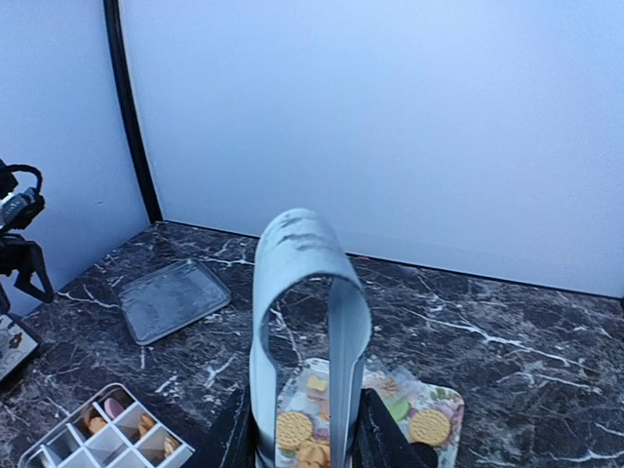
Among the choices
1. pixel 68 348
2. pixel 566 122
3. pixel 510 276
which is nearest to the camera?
pixel 566 122

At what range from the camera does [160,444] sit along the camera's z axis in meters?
0.289

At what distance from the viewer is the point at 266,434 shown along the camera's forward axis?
73 mm

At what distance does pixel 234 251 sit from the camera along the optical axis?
700 millimetres

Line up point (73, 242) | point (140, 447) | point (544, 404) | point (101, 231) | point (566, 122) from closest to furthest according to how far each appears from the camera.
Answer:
point (140, 447) → point (544, 404) → point (566, 122) → point (73, 242) → point (101, 231)

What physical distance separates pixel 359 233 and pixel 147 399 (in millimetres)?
475

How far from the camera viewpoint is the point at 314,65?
53.0cm

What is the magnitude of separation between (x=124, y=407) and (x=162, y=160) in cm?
63.7

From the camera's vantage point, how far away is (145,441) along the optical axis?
0.279 metres

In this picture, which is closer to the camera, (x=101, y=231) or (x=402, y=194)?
(x=402, y=194)

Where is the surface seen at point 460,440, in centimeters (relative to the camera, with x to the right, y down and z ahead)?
(17.7, 23.0, 29.7)

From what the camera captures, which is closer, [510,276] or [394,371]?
[394,371]

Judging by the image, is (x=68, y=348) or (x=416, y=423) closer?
(x=416, y=423)

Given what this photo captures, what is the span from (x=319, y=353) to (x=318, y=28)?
514mm

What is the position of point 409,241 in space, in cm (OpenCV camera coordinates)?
(20.2, 1.2, 60.8)

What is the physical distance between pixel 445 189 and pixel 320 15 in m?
0.365

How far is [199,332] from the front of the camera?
1.612ft

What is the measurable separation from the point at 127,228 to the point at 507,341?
2.967 ft

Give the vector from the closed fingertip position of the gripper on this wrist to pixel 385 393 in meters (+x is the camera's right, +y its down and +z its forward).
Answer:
(0.095, 0.131, 0.255)

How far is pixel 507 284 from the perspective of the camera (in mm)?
515

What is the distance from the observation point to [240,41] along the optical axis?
56.0 cm

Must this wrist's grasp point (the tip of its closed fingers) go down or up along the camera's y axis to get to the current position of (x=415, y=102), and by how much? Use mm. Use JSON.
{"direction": "up", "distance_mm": 263}

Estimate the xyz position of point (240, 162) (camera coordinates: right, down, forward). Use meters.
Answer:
(-0.134, -0.155, 0.696)

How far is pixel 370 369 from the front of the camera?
1.251 feet

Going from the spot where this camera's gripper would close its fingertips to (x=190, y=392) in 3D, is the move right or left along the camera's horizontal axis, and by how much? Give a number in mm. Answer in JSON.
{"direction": "left", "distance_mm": 149}

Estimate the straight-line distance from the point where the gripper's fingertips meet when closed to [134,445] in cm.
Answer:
31.2

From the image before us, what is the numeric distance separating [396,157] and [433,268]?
229 millimetres
